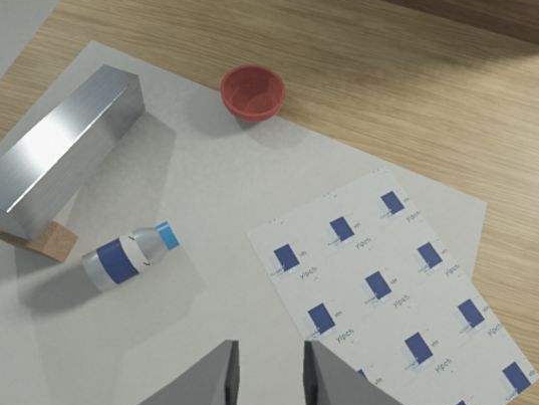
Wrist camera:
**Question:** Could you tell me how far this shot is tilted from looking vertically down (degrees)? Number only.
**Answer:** 26

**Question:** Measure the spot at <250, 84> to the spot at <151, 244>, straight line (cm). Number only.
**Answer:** 26.7

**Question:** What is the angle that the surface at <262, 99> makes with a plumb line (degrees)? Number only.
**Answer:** 90

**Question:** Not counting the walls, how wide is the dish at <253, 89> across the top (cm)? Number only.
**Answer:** 7.7

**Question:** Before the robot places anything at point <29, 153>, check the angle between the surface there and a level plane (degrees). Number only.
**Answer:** 13

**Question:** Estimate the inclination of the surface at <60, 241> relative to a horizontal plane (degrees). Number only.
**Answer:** 90

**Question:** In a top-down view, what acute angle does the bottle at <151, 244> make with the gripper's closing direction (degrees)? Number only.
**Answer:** 32

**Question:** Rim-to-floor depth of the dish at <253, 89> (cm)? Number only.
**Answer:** 2.4

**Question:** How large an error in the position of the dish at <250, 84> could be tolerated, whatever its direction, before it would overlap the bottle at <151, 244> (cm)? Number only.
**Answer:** 16.4

